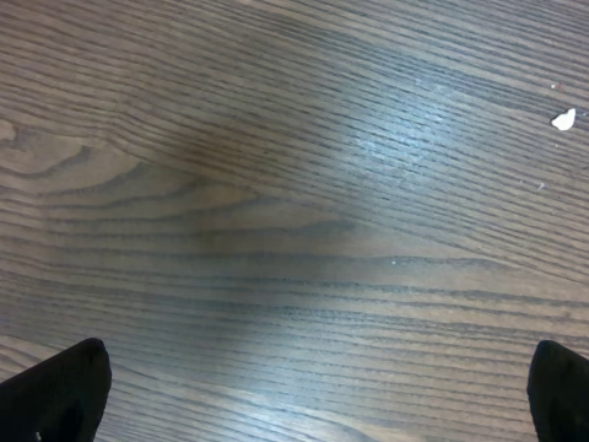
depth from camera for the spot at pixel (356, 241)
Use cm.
The depth is 22.1 cm.
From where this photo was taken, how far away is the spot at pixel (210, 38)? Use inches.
7.9 in.
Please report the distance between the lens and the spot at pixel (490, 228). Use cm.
Roughly 21.7 cm from the viewpoint.
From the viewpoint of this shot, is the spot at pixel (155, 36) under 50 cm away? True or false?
true
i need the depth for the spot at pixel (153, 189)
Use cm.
21.8 cm, roughly.
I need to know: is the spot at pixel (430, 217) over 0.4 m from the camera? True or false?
false
